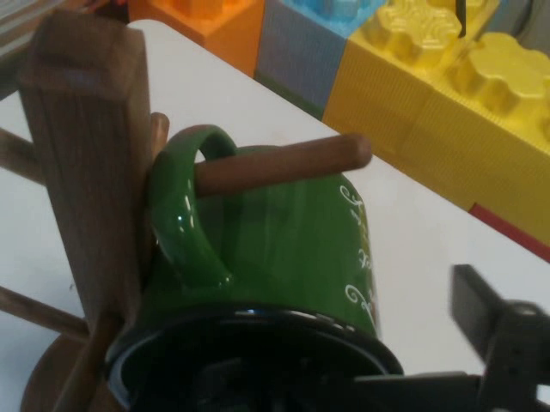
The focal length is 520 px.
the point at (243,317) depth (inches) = 5.1
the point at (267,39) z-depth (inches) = 39.2
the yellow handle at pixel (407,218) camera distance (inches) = Not in the image.
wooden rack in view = Yep.
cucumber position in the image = No cucumber in view.
